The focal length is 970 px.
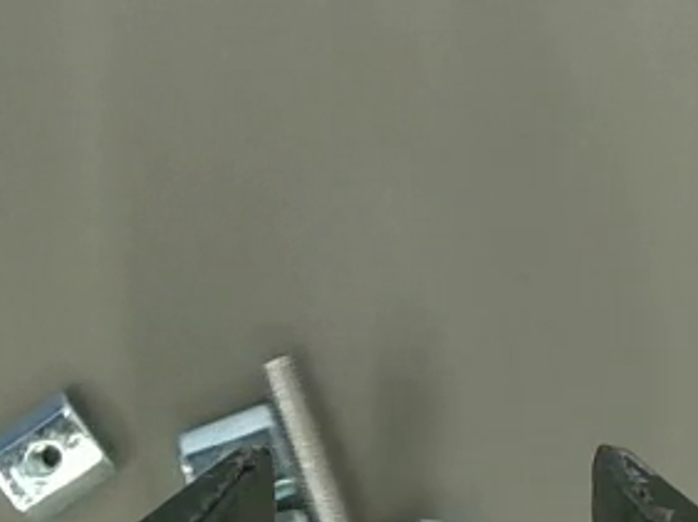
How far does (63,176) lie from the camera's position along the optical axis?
0.20 m

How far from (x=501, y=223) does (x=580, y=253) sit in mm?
18

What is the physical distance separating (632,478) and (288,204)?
0.329ft

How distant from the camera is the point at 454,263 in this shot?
202 mm

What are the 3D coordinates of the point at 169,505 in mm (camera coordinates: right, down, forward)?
(-22, 30, 117)

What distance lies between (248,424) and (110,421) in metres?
0.03

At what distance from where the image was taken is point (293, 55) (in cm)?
20.4

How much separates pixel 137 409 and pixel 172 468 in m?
0.01

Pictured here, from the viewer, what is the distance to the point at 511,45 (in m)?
0.21

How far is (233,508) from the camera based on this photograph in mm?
119

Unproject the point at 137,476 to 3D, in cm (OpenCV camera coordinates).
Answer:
(-4.2, 4.3, 19.4)

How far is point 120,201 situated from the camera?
0.652ft

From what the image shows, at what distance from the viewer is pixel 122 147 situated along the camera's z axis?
0.656ft

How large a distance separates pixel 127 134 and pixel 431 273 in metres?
0.07

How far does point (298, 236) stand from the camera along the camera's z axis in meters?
0.20

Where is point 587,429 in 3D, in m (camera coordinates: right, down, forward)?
(0.051, 0.036, 0.200)

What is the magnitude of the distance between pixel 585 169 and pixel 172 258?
8.8 centimetres

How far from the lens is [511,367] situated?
20.1cm
